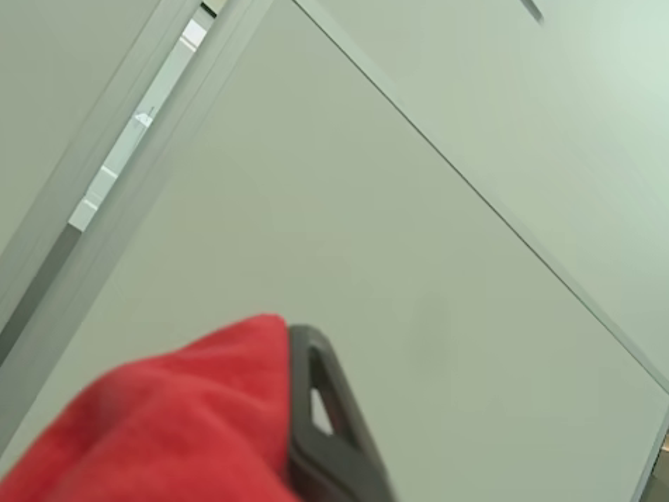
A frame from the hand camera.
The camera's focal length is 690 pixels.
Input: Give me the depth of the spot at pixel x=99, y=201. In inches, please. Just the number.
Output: 22.5
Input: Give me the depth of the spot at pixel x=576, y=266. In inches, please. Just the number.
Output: 39.9
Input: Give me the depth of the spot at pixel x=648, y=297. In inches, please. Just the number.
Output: 45.0
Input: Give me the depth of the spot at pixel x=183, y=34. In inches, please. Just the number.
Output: 23.8
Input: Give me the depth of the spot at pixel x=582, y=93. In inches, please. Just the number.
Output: 38.5
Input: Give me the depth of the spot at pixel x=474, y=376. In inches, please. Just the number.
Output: 35.3
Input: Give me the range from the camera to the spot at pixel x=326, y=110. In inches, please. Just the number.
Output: 28.1
